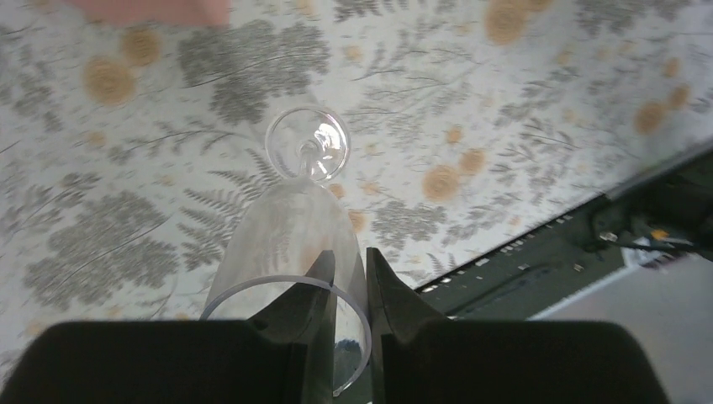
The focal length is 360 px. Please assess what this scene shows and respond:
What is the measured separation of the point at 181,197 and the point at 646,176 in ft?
1.750

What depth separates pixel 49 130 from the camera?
0.309 m

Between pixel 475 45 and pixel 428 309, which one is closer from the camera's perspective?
pixel 428 309

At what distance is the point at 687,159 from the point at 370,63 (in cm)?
41.5

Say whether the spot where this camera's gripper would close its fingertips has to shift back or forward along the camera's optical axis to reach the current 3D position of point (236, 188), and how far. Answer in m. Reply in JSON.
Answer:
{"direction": "forward", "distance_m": 0.206}

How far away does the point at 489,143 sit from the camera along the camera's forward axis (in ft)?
1.273

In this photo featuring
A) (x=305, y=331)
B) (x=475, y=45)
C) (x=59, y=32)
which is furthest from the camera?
(x=475, y=45)

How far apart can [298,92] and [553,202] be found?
320mm

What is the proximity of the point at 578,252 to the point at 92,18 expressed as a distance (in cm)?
56.5

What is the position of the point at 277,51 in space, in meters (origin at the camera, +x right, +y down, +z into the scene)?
(-0.073, -0.137, 0.321)

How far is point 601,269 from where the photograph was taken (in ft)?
1.556

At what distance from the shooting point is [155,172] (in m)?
0.336

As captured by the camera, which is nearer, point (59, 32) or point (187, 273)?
point (59, 32)

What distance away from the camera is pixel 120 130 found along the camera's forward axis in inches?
12.54

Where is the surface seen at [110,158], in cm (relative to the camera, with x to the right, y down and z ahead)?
(-22.5, -4.3, 32.5)

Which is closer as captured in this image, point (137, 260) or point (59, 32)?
point (59, 32)

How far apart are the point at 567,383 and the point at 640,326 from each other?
0.660 metres

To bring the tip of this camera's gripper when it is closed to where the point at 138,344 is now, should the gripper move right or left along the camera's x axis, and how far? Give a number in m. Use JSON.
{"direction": "left", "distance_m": 0.018}

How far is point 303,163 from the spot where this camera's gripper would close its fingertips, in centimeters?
17.9

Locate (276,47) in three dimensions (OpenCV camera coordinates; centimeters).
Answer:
(-7.3, -14.0, 31.9)

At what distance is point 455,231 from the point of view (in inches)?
16.41

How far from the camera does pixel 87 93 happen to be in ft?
1.000

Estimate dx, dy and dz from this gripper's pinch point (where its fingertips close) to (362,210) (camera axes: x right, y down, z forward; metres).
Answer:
(0.007, -0.013, 0.238)

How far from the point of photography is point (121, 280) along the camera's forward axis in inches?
14.36

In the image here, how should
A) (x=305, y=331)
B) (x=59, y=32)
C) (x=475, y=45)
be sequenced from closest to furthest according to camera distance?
1. (x=305, y=331)
2. (x=59, y=32)
3. (x=475, y=45)

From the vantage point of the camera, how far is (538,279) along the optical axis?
0.460 metres

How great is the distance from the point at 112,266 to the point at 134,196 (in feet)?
0.262
